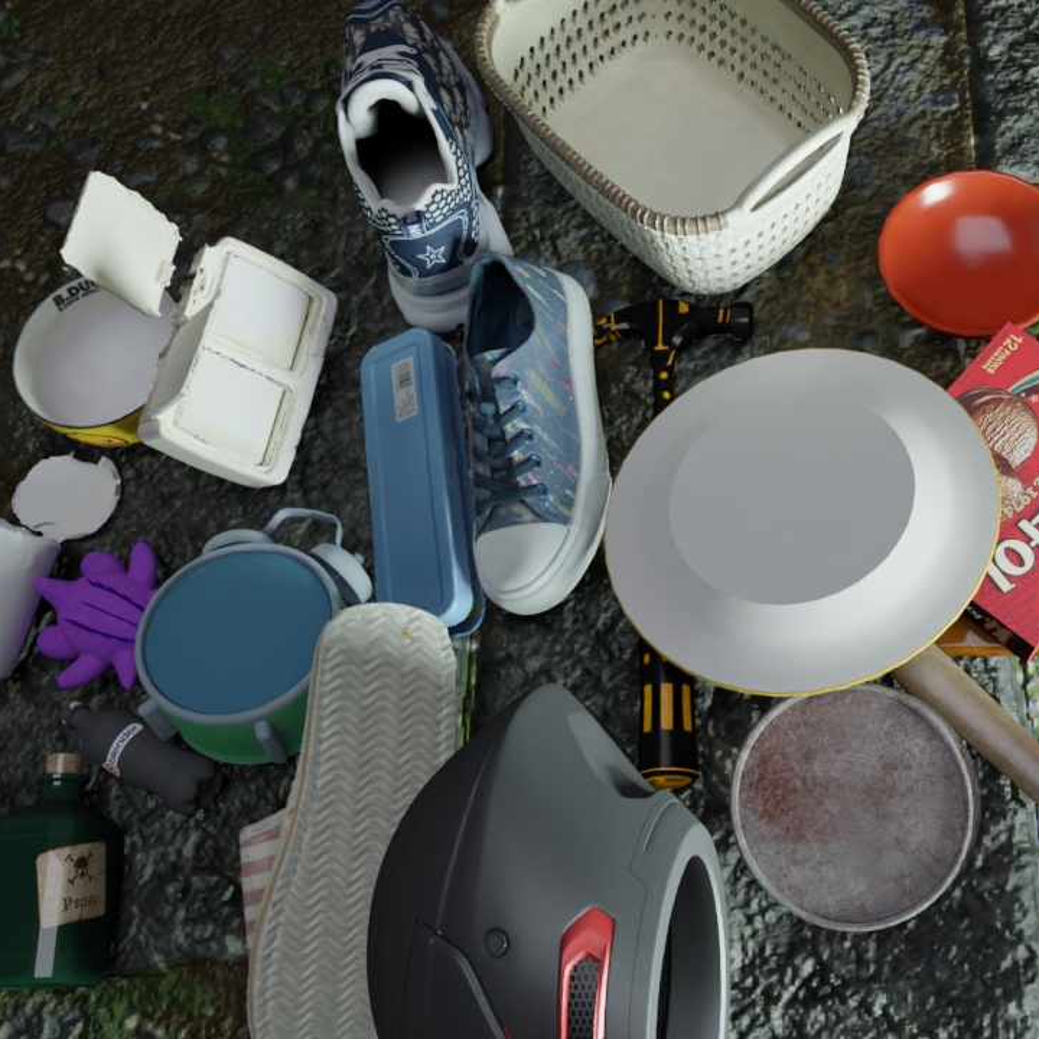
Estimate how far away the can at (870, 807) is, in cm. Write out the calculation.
Opposite edges: (731, 807), (979, 807)
True size across the line of sight ≈ 13.4 cm
Apparent size = 979 - 731 = 248 px
Focal length ≈ 1320 px
Distance from the camera = focal length · true size / apparent size = 1320 · 13.4 / 248 = 71.3 cm
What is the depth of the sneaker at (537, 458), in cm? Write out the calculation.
Opposite edges: (519, 257), (542, 614)
True size across the line of sight ≈ 22.0 cm
Apparent size = √((542 - 519)² + (614 - 257)²) = 358 px
Distance from the camera = focal length · true size / apparent size = 1320 · 22.0 / 358 = 81.1 cm
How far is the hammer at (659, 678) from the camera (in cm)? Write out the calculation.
Opposite edges: (675, 298), (653, 787)
True size across the line of sight ≈ 30.1 cm
Apparent size = √((675 - 653)² + (787 - 298)²) = 489 px
Distance from the camera = focal length · true size / apparent size = 1320 · 30.1 / 489 = 81.3 cm
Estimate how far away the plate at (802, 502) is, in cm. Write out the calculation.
Opposite edges: (605, 517), (999, 517)
True size across the line of sight ≈ 22.5 cm
Apparent size = 999 - 605 = 394 px
Distance from the camera = focal length · true size / apparent size = 1320 · 22.5 / 394 = 75.4 cm
